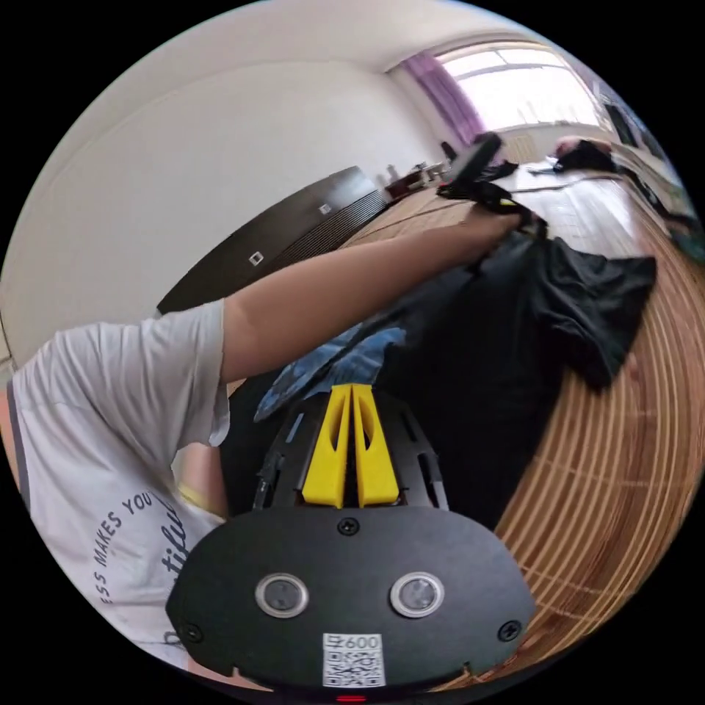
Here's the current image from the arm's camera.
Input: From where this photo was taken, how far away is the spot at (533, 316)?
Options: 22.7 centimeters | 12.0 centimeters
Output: 22.7 centimeters
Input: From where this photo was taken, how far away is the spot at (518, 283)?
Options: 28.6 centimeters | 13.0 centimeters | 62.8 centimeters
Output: 28.6 centimeters
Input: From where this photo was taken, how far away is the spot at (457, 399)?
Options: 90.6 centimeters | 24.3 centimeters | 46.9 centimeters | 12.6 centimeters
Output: 24.3 centimeters
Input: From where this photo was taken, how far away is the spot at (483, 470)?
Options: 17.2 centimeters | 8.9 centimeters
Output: 17.2 centimeters
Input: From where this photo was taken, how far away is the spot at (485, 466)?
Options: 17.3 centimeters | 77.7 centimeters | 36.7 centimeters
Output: 17.3 centimeters
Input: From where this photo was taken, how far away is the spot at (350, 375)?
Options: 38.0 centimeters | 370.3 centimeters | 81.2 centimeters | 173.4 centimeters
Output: 38.0 centimeters
